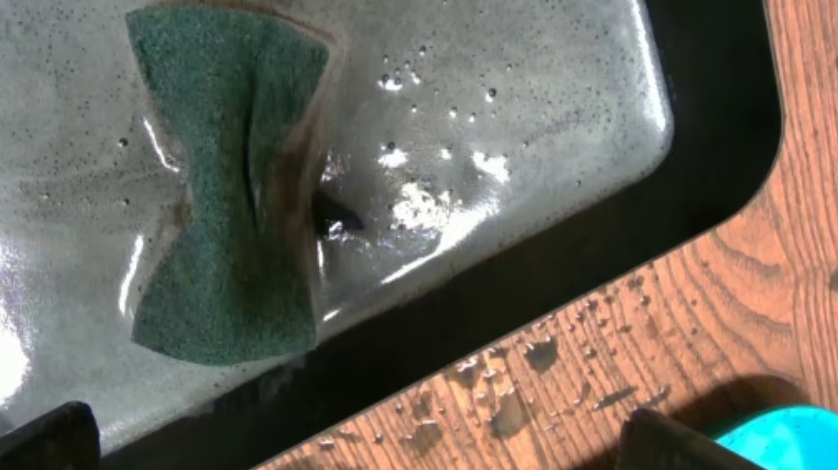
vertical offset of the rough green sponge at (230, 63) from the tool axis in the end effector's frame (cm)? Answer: 5.4cm up
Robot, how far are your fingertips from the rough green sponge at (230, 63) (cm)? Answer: 8.6cm
